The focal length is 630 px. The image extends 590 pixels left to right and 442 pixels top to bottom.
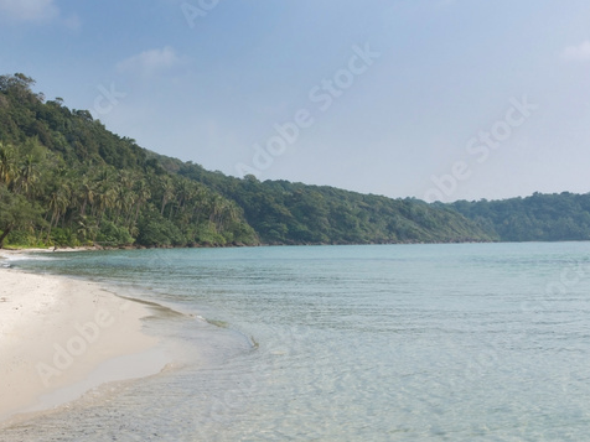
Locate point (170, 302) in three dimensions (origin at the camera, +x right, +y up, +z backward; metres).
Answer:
(-4.42, -2.87, -22.21)

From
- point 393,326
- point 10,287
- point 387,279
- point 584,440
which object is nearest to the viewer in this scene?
point 584,440

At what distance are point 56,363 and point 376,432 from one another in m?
5.46

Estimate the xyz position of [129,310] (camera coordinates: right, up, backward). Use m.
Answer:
(-4.92, -2.65, -18.49)

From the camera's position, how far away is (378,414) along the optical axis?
8.58 metres

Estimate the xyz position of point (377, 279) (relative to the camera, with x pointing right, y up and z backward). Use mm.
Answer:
(4545, -3287, -39382)

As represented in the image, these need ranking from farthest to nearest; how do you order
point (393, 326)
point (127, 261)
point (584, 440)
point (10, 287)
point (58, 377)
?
point (127, 261) > point (10, 287) > point (393, 326) > point (58, 377) > point (584, 440)

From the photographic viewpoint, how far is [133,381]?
9.69 m

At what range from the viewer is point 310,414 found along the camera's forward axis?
8.36 metres

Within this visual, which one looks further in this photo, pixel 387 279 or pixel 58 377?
pixel 387 279

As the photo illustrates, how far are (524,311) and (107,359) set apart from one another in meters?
15.0

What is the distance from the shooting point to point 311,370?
11153 mm

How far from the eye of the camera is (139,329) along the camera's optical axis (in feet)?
48.5

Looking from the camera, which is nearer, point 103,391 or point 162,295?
point 103,391

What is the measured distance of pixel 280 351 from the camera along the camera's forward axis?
13.1 m

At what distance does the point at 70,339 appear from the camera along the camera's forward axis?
12422 mm

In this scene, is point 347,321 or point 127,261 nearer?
point 347,321

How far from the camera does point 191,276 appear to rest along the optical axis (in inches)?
1545

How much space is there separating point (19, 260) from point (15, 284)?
30.7 meters

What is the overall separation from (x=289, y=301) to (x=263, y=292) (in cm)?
418

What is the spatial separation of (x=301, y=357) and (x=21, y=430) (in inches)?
252

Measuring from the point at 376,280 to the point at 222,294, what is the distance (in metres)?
13.5

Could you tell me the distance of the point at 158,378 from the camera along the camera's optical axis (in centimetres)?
1004
